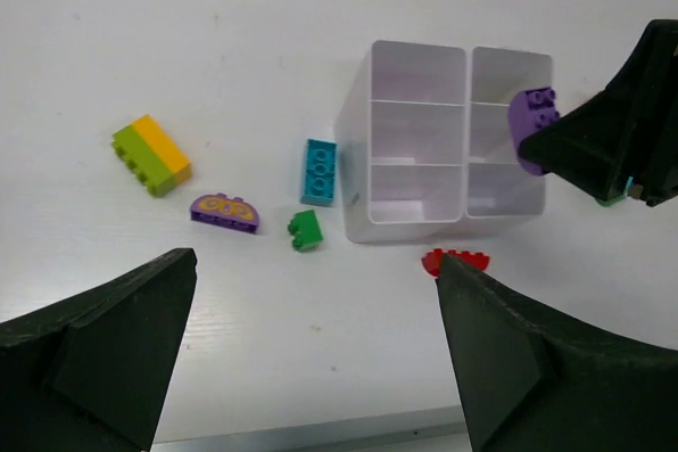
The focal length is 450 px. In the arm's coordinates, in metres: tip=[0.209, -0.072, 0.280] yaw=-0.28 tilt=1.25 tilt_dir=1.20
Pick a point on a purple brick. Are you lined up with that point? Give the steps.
Purple brick: at (220, 211)
Where the gripper would land if it went straight down: (246, 334)
Gap right in the image ≈ -0.034 m
Gap up in the image ≈ 0.104 m
Image right, in the arm's axes = (cos(yaw), sin(yaw)) = (cos(-0.28), sin(-0.28)) = (0.961, -0.276)
Image up, in the arm's axes = (-sin(yaw), cos(yaw)) = (0.276, 0.961)
Move = gap right · image right + gap up · image up = -0.034 · (0.961, -0.276) + 0.104 · (0.276, 0.961) = (-0.004, 0.109) m
New position = tip + move = (0.209, -0.072) + (-0.004, 0.109) = (0.205, 0.037) m
Distance to move = √((-0.004)² + 0.109²) = 0.109 m
Lined up (within 0.02 m)? 0.109 ≥ 0.02, so no
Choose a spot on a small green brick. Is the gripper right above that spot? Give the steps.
Small green brick: at (141, 159)
Where the gripper would land if it went straight down: (246, 334)
Gap right in the image ≈ -0.106 m
Gap up in the image ≈ 0.145 m
Image right, in the arm's axes = (cos(yaw), sin(yaw)) = (cos(-0.28), sin(-0.28)) = (0.961, -0.276)
Image up, in the arm's axes = (-sin(yaw), cos(yaw)) = (0.276, 0.961)
Move = gap right · image right + gap up · image up = -0.106 · (0.961, -0.276) + 0.145 · (0.276, 0.961) = (-0.062, 0.169) m
New position = tip + move = (0.209, -0.072) + (-0.062, 0.169) = (0.147, 0.097) m
Distance to move = √((-0.062)² + 0.169²) = 0.180 m
Lined up (within 0.02 m)? 0.180 ≥ 0.02, so no
